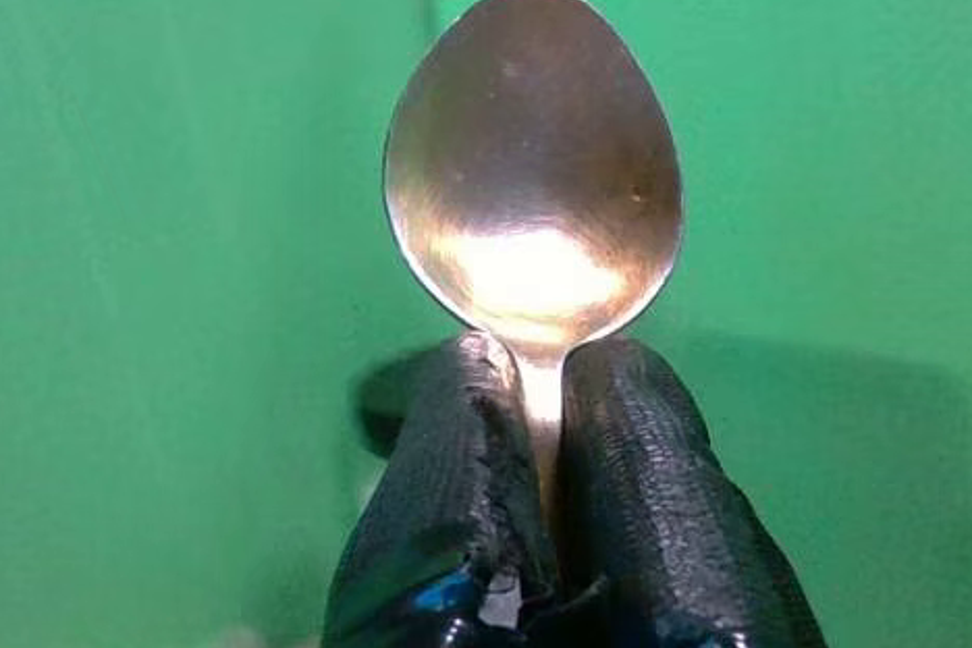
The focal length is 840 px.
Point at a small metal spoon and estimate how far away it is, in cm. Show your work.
Location: (530, 163)
Edge pixels: (443, 301), (677, 174)
Apparent size = √((677 − 443)² + (301 − 174)²) = 266 px
Actual size ≈ 3.7 cm
Distance = focal length × actual size / apparent size = 840 × 3.7 / 266 = 11.7 cm
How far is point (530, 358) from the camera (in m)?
0.105
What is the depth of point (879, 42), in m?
0.247
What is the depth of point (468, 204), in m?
0.115
